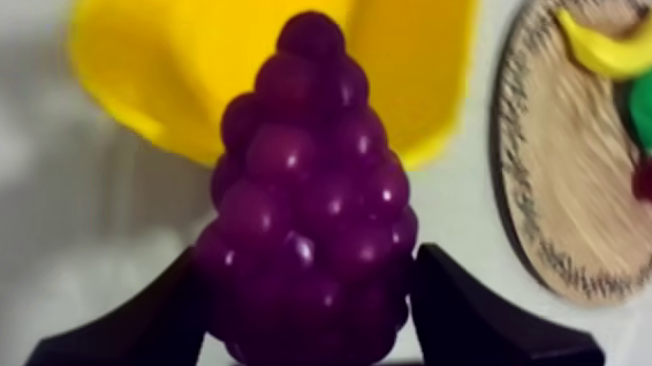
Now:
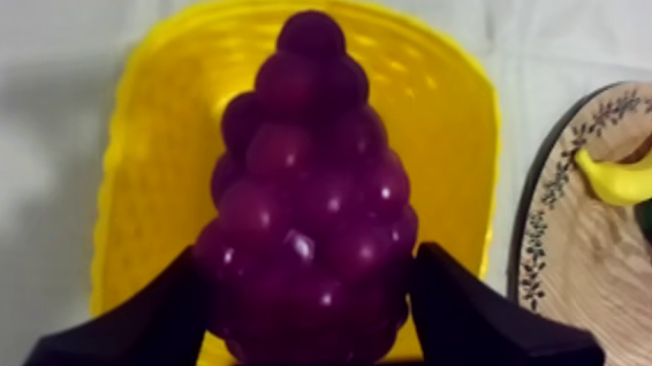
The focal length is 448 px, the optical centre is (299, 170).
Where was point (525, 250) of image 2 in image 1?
[506, 85]
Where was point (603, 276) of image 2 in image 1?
[581, 146]
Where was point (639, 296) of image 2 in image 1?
[616, 183]
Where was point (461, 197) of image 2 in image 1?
out of view
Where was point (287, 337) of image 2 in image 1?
on the gripper
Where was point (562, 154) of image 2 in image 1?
[544, 9]
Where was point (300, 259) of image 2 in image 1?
moved
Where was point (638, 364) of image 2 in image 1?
[613, 259]
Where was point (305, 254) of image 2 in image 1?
moved
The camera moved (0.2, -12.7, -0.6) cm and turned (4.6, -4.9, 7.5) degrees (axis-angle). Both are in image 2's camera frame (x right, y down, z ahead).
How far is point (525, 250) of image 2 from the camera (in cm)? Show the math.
Match in image 1: (506, 85)
Lens distortion: too large to triangulate
Estimated depth ≈ 31.3 cm
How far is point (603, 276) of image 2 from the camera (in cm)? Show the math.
Match in image 1: (581, 146)
Lens distortion: too large to triangulate
Estimated depth ≈ 32.7 cm
